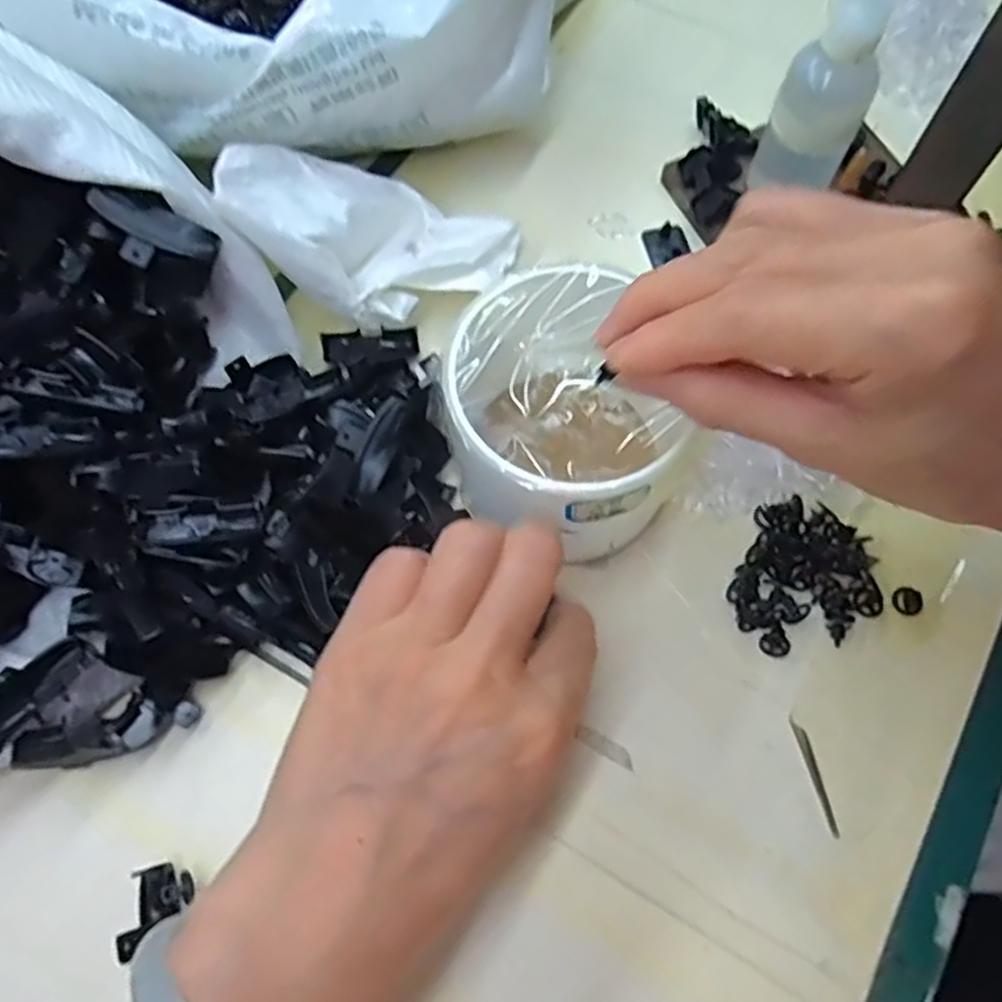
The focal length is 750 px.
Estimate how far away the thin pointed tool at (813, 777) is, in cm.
26.2
